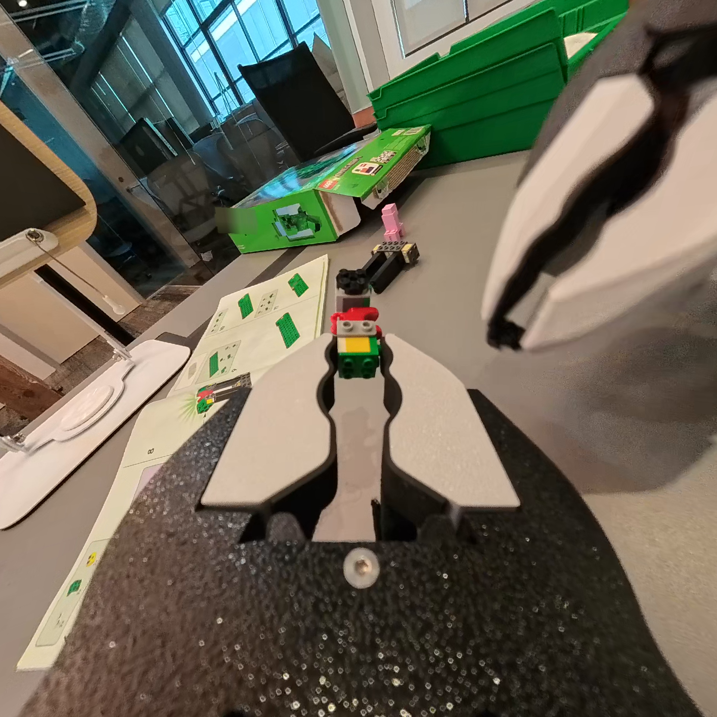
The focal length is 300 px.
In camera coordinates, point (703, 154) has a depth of 7.9 centimetres.
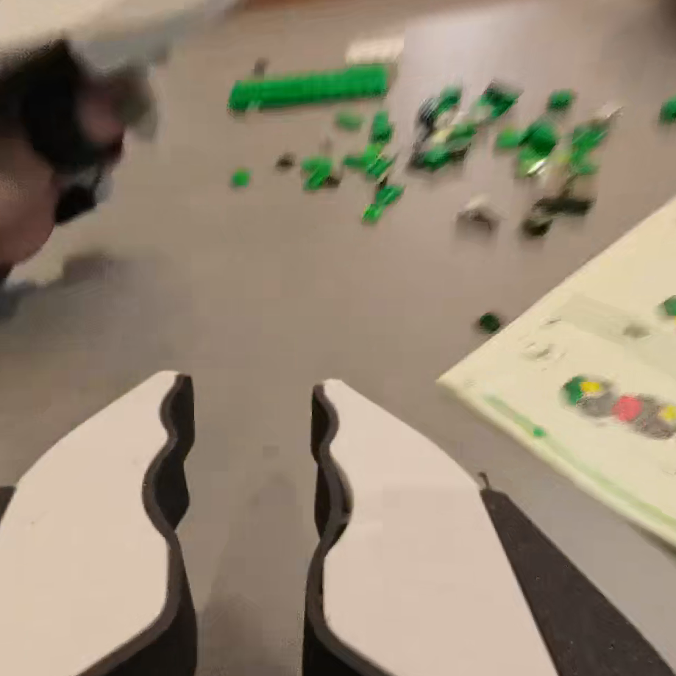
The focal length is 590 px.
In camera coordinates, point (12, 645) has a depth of 5.9 centimetres.
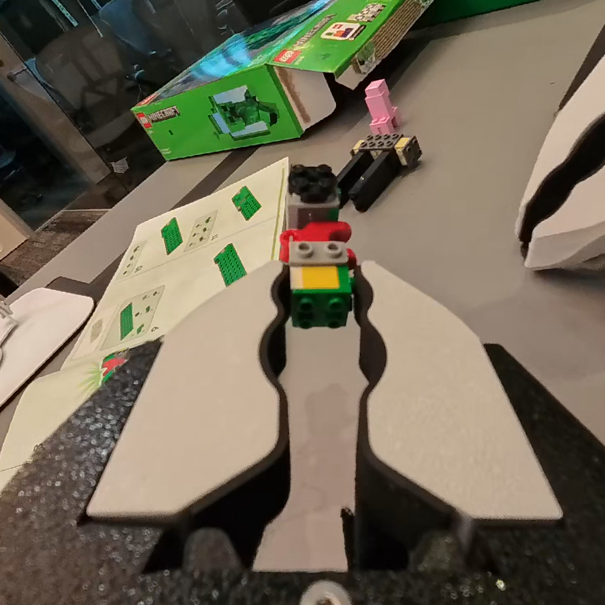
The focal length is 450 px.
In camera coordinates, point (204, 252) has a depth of 36.9 centimetres.
